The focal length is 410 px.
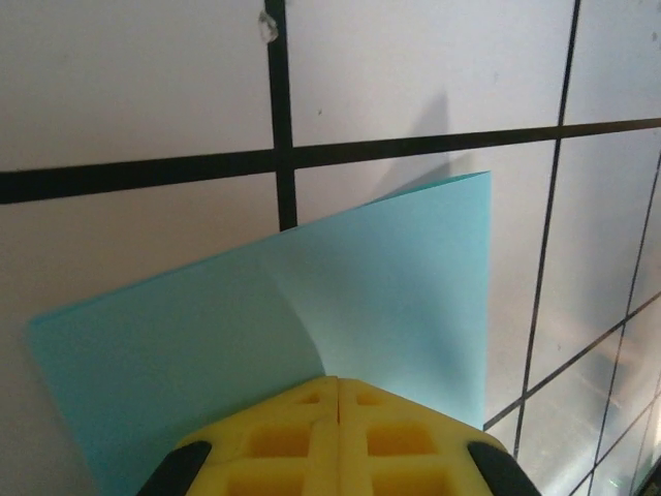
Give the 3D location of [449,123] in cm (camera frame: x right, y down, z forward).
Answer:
(2.9, -3.0, 9.6)

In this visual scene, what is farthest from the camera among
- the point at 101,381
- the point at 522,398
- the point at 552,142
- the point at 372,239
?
the point at 522,398

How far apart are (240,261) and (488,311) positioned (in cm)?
8.7

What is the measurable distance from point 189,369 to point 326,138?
49mm

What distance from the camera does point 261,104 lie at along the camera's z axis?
0.222 ft

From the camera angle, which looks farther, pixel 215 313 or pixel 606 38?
pixel 606 38

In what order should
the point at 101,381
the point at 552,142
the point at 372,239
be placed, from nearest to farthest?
the point at 101,381, the point at 372,239, the point at 552,142

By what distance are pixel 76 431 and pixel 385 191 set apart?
0.071m

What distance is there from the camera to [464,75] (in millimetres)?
95

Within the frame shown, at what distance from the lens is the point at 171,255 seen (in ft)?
0.212

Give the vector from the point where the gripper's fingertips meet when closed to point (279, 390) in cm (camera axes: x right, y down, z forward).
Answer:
(-1.2, -0.5, -0.9)

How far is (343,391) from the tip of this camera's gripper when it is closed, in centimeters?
1.2

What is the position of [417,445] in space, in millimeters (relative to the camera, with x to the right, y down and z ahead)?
(16, 35, 73)

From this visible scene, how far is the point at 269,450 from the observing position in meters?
0.073

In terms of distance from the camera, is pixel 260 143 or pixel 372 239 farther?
pixel 372 239

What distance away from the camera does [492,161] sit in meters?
0.110

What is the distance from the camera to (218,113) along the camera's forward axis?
0.064m

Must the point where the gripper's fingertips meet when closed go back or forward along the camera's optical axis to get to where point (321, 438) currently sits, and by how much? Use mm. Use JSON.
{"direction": "back", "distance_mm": 28}

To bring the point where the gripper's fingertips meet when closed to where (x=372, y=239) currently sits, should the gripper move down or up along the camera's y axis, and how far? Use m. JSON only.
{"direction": "up", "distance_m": 0.037}

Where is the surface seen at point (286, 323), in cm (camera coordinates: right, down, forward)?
(-0.8, 1.5, 8.2)

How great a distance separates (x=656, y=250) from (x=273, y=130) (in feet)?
0.781

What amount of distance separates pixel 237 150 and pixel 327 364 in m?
0.050

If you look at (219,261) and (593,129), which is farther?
(593,129)

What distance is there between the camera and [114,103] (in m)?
0.055

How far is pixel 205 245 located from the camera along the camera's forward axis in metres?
0.068

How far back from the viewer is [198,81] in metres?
0.061
